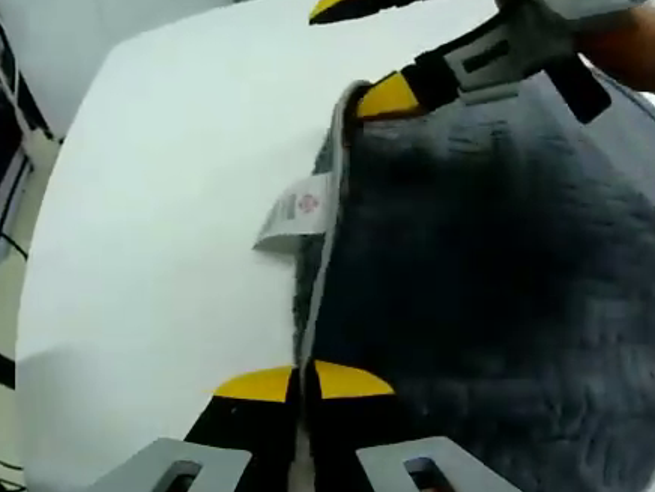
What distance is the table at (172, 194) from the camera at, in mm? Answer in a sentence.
In camera coordinates, the table at (172, 194) has a depth of 204 millimetres.
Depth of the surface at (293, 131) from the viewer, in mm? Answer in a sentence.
Seen from the camera, the surface at (293, 131) lies at a depth of 238 millimetres.
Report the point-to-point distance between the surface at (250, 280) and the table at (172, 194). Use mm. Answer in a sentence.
A straight line from the surface at (250, 280) to the table at (172, 194) would be 98 millimetres long.
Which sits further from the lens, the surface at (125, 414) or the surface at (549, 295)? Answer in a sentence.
Comparing how far the surface at (549, 295) and the surface at (125, 414) are from the camera, the farther is the surface at (549, 295).
